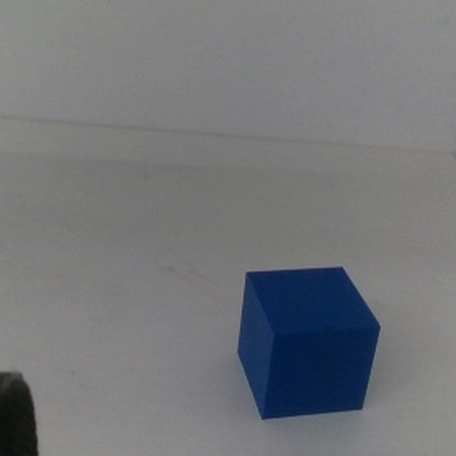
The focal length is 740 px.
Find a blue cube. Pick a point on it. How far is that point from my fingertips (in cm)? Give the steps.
Where the fingertips would meet: pixel (265, 421), depth ≈ 11.9 cm
Blue cube: pixel (309, 332), depth ≈ 32.7 cm
Forward = object depth - fingertip depth = 32.7 - 11.9 = 20.8 cm
Right of the fingertips ≈ 3.1 cm
Down from the fingertips ≈ 1.7 cm
Distance = sqrt(forward^2 + right^2 + down^2) = sqrt(20.8^2 + 3.1^2 + 1.7^2) = 21.1 cm
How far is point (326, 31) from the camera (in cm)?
60.7
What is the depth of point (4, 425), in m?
0.10
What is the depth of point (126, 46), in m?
0.61
